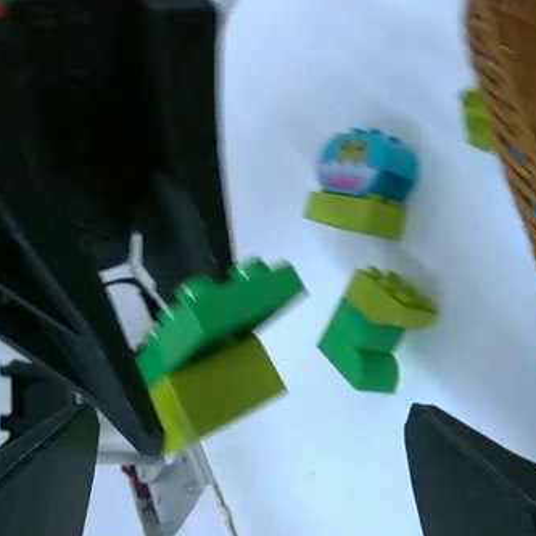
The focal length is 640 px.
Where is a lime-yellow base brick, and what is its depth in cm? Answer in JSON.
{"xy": [216, 388], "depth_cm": 17.0}
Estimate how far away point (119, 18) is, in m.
0.182
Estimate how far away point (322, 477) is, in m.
0.429
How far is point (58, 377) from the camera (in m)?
0.206
